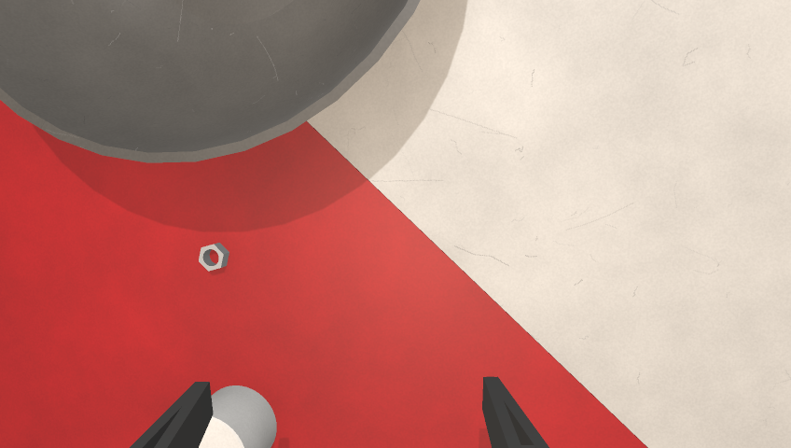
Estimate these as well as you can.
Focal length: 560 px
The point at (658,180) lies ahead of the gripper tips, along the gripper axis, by 0.072 m.
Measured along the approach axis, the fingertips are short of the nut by 0.094 m.
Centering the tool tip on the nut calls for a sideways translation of 0.061 m left.
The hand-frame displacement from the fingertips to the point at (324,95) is 0.008 m left, 0.066 m up and 0.044 m forward.
